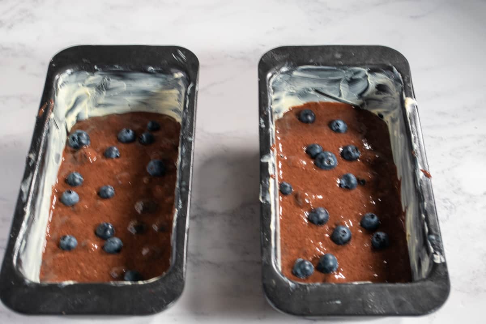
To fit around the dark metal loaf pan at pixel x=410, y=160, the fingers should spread 13 cm.
